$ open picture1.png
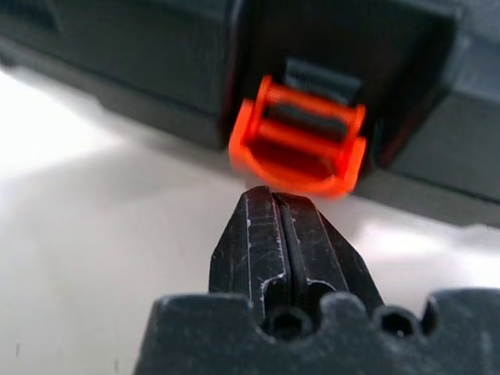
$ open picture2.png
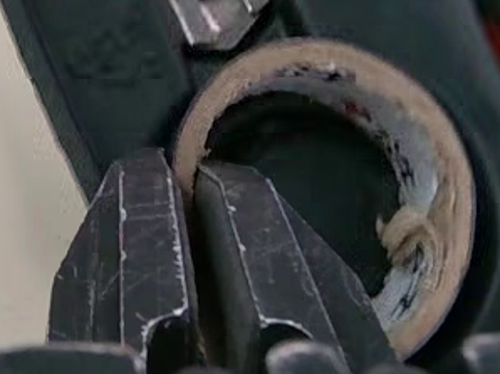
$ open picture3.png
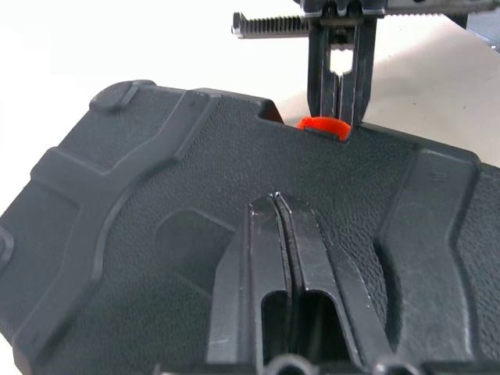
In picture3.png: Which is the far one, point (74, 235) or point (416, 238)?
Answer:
Point (74, 235)
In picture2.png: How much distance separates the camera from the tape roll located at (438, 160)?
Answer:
Around 105 mm
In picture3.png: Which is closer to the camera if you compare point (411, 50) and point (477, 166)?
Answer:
Point (477, 166)
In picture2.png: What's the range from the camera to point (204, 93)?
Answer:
Around 103 mm
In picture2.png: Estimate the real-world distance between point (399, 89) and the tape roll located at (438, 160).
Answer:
Around 12 mm
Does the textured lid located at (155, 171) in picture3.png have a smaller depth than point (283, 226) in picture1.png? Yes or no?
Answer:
No
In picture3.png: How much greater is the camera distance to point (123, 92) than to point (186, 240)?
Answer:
Around 43 mm
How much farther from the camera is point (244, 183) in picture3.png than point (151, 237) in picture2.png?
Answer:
42 mm
